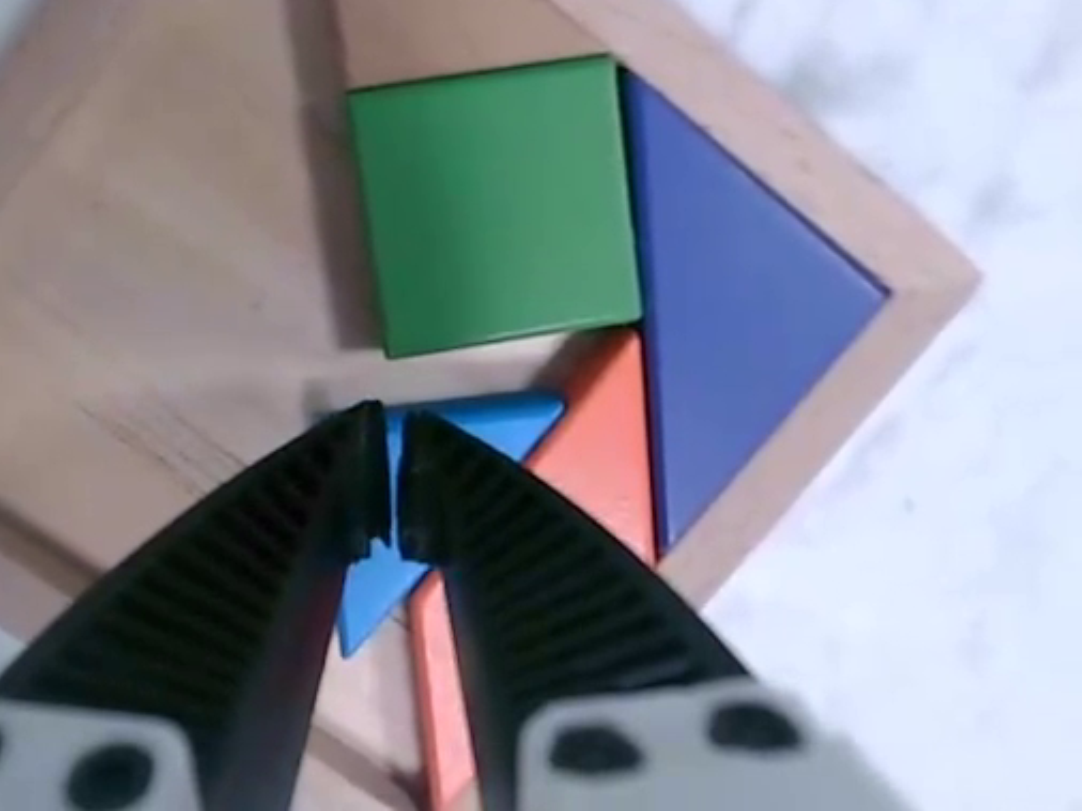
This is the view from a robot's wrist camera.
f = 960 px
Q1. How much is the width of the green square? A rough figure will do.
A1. 34 millimeters

